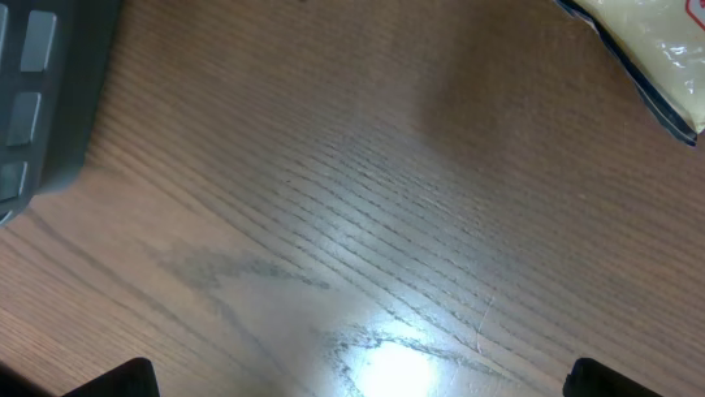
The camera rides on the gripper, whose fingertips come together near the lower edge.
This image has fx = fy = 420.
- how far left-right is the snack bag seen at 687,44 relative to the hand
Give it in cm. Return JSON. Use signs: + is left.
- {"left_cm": -10.4}
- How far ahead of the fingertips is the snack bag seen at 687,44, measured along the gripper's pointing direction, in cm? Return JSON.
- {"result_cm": 7.2}
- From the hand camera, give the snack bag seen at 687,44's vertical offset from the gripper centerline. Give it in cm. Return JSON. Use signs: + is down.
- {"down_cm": -6.8}
